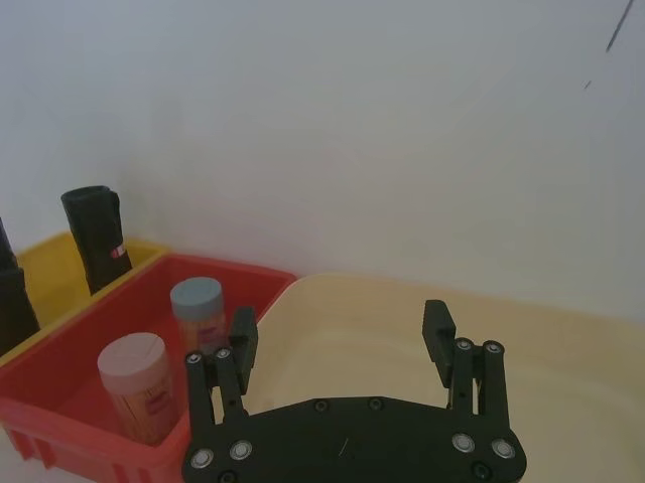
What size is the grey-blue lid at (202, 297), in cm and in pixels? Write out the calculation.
Physical size: about 4.7 cm
Edges: (171, 304), (222, 294)
Size in the image = sqrt((222 - 171)^2 + (304 - 294)^2) = 52 px
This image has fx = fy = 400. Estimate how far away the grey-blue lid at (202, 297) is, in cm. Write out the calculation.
Depth = focal length * physical size / size in the image = 400 * 4.7 / 52 = 36.2 cm
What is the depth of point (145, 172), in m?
0.487
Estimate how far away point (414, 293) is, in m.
0.416
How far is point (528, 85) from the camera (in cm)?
31.1
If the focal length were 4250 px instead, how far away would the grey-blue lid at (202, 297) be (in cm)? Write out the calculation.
Depth = focal length * physical size / size in the image = 4250 * 4.7 / 52 = 384.1 cm
